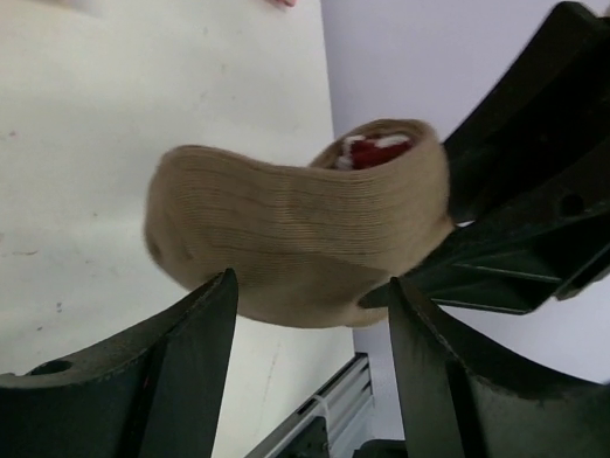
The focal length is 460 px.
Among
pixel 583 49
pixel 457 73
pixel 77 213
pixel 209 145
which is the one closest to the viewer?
pixel 583 49

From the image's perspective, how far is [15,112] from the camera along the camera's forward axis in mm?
266

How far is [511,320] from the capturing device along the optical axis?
62.7 cm

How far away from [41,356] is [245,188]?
209mm

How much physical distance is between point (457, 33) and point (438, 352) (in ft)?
2.148

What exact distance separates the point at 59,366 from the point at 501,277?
0.532 ft

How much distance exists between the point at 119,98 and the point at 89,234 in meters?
0.101

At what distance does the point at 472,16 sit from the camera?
24.50 inches

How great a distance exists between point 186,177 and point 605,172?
0.127 meters

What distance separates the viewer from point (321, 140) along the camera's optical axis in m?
0.644

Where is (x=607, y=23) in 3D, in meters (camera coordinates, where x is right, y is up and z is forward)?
(0.101, 0.069, 0.146)

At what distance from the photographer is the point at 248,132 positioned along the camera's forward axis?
0.479m

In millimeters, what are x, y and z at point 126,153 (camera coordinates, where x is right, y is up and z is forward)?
(-128, 54, 336)

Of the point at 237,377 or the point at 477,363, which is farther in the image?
the point at 237,377

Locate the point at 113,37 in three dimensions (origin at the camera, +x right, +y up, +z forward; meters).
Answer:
(-0.136, 0.136, 0.332)

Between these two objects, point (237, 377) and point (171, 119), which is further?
point (237, 377)

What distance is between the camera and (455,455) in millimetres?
69

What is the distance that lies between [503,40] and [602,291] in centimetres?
36.1

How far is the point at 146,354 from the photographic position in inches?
3.30

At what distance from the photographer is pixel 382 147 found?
0.458 ft

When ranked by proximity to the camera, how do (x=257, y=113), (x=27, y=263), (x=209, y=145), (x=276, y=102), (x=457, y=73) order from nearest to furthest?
(x=27, y=263)
(x=209, y=145)
(x=257, y=113)
(x=276, y=102)
(x=457, y=73)

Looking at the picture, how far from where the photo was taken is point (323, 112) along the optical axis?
65.7 cm

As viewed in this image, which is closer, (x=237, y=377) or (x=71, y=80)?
(x=71, y=80)
